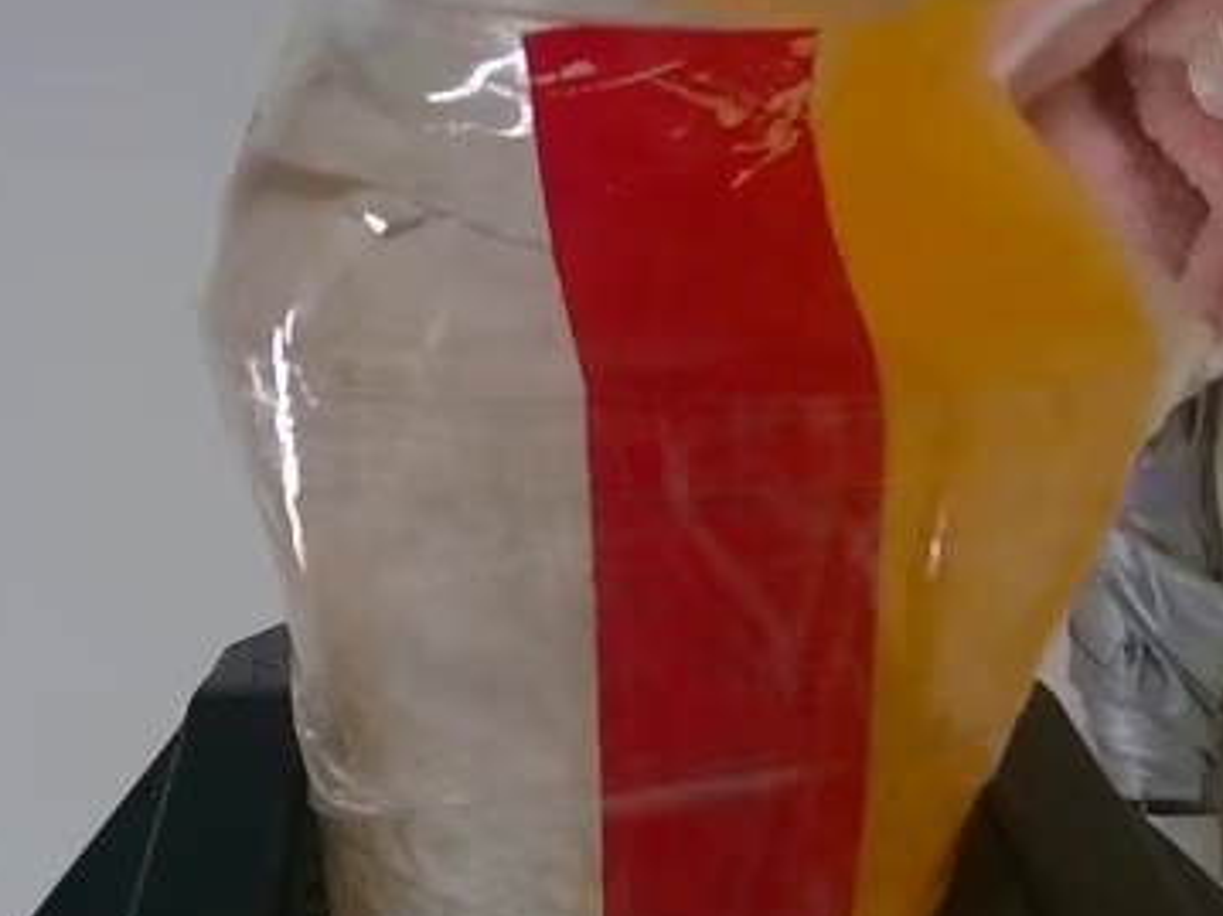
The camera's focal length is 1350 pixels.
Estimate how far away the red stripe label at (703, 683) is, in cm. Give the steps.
Real span ~ 1.2 cm
Edge pixels: (602, 687), (871, 678)
Span in pixels = sqrt((871 - 602)**2 + (687 - 678)**2) = 269 px
Distance from the camera = focal length * real span / span in pixels = 1350 * 1.2 / 269 = 6.0 cm
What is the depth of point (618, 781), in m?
0.064
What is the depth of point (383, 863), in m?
0.069
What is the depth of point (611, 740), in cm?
6.3
